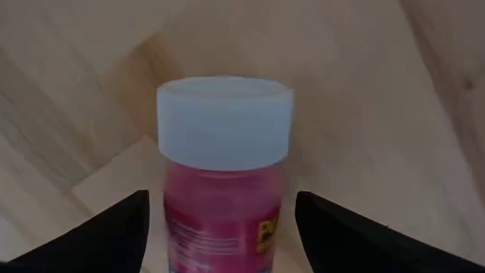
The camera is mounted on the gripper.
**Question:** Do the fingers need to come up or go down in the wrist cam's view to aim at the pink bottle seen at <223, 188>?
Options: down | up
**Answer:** up

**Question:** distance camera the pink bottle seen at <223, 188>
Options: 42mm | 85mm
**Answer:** 85mm

